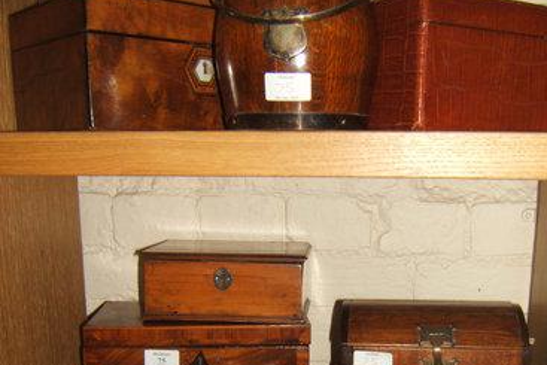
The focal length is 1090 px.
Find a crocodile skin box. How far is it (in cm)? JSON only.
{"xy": [471, 63], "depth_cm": 121.0}
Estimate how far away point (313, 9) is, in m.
1.150
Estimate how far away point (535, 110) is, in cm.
124.6
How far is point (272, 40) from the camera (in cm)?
115.6
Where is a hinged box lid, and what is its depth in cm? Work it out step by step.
Location: (182, 334)
Edges: (84, 328), (310, 337)
Size in pixels = √((310 − 84)² + (337 − 328)²) = 226 px
Physical size ≈ 28.1 cm
Depth = focal length × physical size ÷ size in pixels = 1090 × 28.1 ÷ 226 = 135.5 cm
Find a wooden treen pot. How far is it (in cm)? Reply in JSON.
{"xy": [294, 39], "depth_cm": 115.3}
